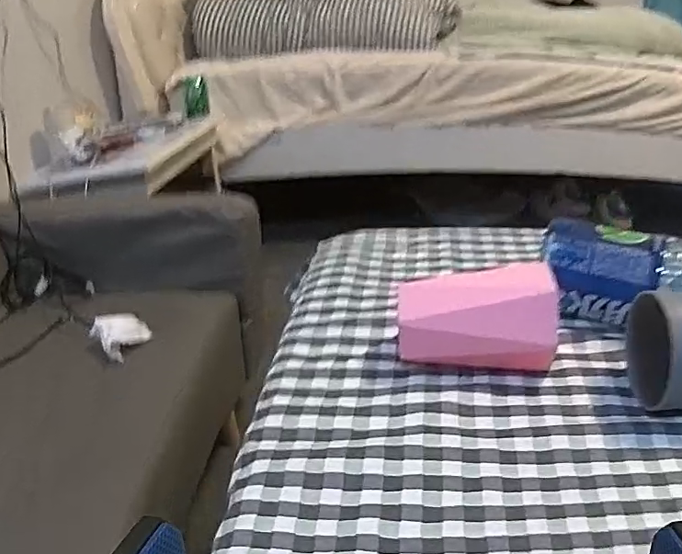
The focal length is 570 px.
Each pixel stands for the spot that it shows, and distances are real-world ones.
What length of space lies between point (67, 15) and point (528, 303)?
1.532 metres

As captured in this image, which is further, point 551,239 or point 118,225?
point 118,225

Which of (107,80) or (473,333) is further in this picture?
(107,80)

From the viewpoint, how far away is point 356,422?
313mm

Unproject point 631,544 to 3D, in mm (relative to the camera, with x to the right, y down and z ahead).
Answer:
(133, 121, 214)

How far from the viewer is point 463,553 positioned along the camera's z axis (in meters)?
0.227

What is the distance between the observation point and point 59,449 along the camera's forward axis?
607 millimetres

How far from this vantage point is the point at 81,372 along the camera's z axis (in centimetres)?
74.5

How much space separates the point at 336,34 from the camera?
162.0 cm

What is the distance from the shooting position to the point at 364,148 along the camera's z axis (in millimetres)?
1586

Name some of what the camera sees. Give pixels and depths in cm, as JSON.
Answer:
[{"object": "pink faceted cup", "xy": [479, 322], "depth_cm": 32.3}, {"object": "bed", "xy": [483, 102], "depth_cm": 149.3}, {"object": "blue pack", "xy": [598, 267], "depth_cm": 35.7}]

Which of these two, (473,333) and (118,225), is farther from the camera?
(118,225)

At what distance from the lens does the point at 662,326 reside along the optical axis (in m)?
0.286

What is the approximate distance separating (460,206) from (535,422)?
1678mm

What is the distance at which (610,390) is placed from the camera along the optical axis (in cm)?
31.4

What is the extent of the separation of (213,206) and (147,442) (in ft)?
1.396

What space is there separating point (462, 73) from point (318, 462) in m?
1.409

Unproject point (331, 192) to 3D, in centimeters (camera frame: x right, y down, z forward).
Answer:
(-3.9, -30.7, 204.1)
